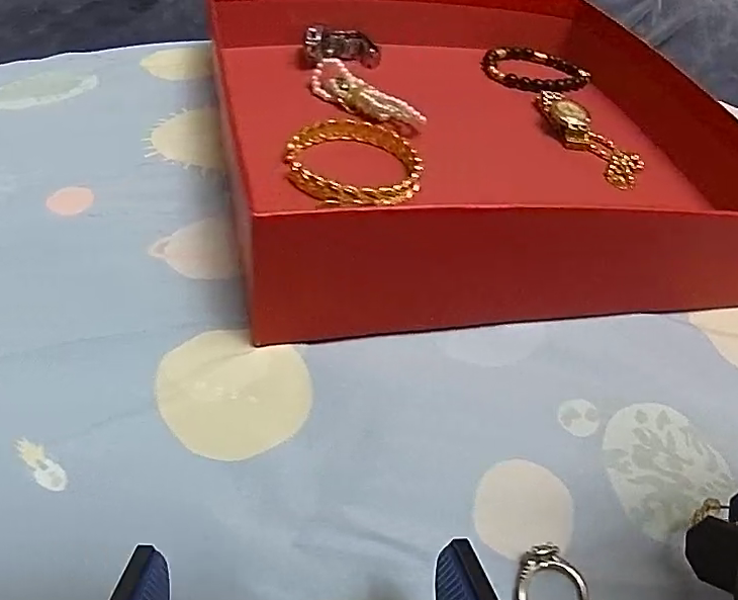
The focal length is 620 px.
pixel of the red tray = (525, 262)
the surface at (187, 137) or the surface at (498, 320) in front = the surface at (498, 320)
